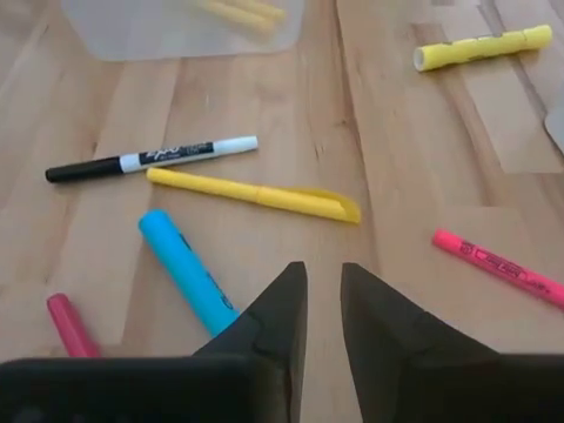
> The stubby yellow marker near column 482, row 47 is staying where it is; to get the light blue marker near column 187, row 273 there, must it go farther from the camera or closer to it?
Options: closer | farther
farther
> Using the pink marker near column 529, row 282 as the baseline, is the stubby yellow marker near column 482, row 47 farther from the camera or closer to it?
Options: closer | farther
farther
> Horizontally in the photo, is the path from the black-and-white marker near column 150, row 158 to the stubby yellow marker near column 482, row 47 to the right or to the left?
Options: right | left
right
